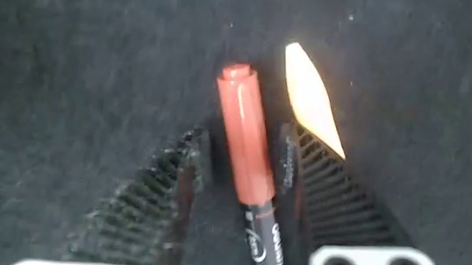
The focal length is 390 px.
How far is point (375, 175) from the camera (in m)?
0.130
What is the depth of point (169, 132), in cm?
12.0
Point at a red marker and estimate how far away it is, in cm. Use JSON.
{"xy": [238, 82], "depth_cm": 11.0}
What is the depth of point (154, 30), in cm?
11.3
